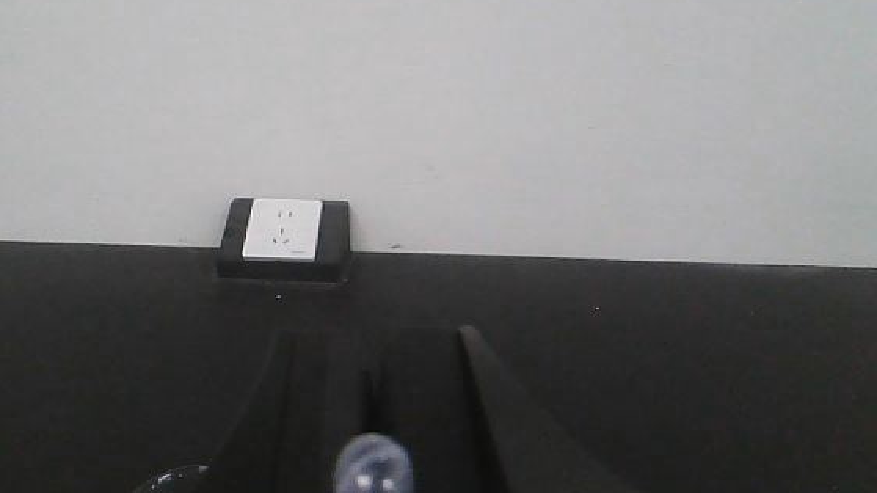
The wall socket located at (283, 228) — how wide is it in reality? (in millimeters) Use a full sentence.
The width of the wall socket located at (283, 228) is 84 mm.
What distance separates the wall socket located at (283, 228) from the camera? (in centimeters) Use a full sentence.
Along the camera's viewing axis, the wall socket located at (283, 228) is 89.7 cm out.
